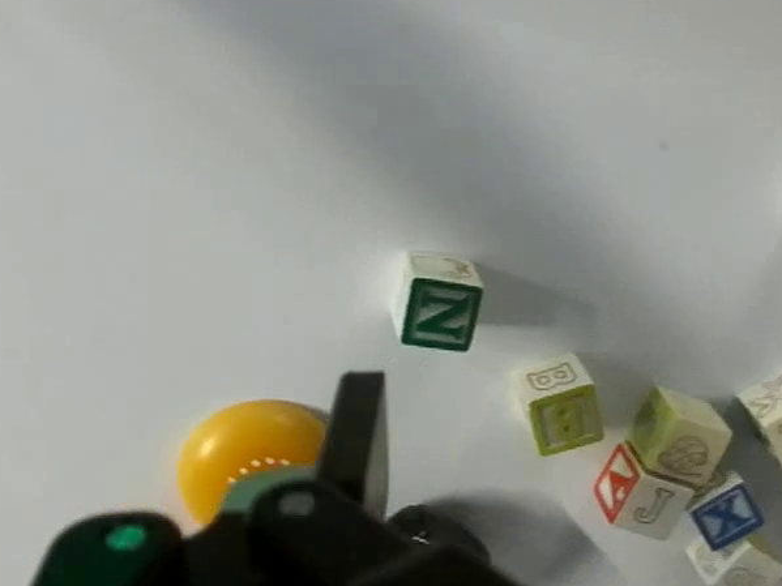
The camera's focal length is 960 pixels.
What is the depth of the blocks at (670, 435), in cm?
42.6
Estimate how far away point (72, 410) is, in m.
0.398
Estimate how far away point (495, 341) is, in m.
0.422
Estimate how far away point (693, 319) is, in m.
0.437
